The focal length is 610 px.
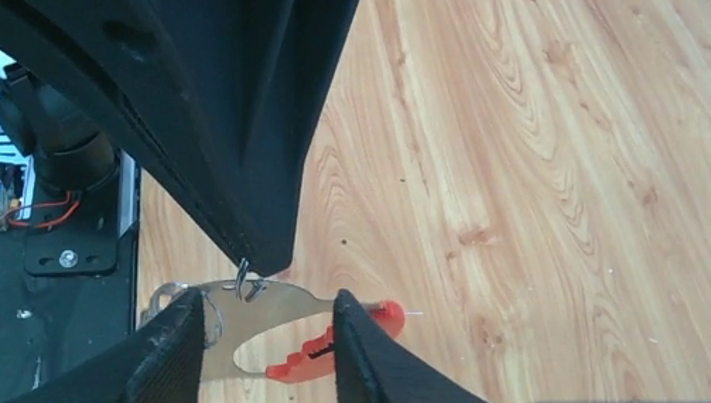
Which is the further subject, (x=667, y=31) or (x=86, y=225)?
(x=667, y=31)

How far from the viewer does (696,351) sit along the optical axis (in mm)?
514

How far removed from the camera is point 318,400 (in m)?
0.435

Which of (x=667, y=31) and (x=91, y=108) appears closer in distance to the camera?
(x=91, y=108)

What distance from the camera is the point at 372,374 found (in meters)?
0.091

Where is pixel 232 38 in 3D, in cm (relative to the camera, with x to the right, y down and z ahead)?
(-2.5, -3.2, 12.1)

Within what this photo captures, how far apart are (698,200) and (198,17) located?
60.4cm

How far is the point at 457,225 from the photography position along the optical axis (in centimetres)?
54.0

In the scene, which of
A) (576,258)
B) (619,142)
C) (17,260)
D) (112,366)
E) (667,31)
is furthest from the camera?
(667,31)

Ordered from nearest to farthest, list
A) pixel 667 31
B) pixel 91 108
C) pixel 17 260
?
pixel 91 108
pixel 17 260
pixel 667 31

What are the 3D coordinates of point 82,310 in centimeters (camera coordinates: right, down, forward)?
(-20.5, 8.2, 43.6)

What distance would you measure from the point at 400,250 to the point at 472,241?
0.066 m

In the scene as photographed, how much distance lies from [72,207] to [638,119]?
1.802 ft

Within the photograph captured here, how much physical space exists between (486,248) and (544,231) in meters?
0.059

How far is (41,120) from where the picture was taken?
383 millimetres

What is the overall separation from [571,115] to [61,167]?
483 millimetres

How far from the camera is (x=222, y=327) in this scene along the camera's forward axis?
15.8 cm

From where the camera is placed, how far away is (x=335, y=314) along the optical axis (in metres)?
0.131

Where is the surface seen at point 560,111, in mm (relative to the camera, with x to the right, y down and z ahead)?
(203, -90, 638)

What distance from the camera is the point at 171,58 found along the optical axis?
9.4cm

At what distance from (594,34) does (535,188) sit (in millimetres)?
240

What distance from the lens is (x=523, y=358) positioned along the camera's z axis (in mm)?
483
